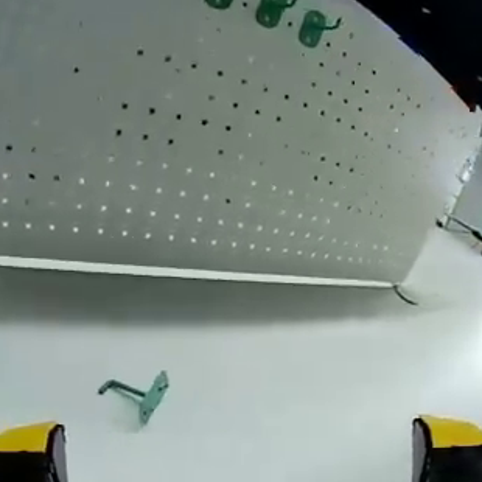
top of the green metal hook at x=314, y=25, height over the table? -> Its top is 32.9 cm up.
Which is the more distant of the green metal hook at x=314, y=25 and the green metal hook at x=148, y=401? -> It's the green metal hook at x=314, y=25.
